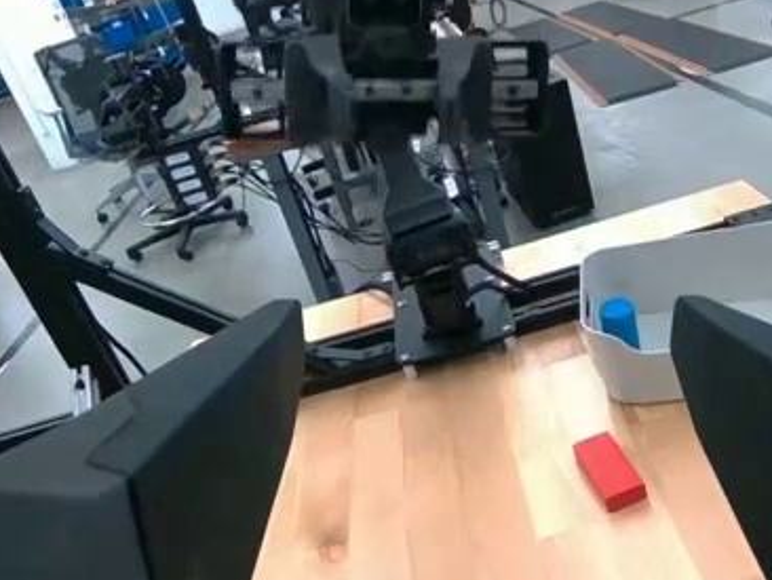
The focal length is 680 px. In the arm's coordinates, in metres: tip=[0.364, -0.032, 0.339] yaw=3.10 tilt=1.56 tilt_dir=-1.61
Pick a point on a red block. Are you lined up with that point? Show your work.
Red block: at (616, 481)
Going straight down, the gripper lands: below the picture
Gap right in the picture ≈ 0.034 m
Gap up in the picture ≈ 0.285 m
Picture right, in the arm's axes = (cos(yaw), sin(yaw)) = (cos(3.10), sin(3.10)) = (-0.999, 0.042)
Picture up, in the arm's axes = (-sin(yaw), cos(yaw)) = (-0.042, -0.999)
Move = gap right × picture right + gap up × picture up = 0.034 × (-0.999, 0.042) + 0.285 × (-0.042, -0.999) = (-0.046, -0.283) m
New position = tip + move = (0.364, -0.032) + (-0.046, -0.283) = (0.318, -0.315) m
Distance to move = √((-0.046)² + (-0.283)²) = 0.287 m
Lined up (within 0.02 m)? 0.287 ≥ 0.02, so no
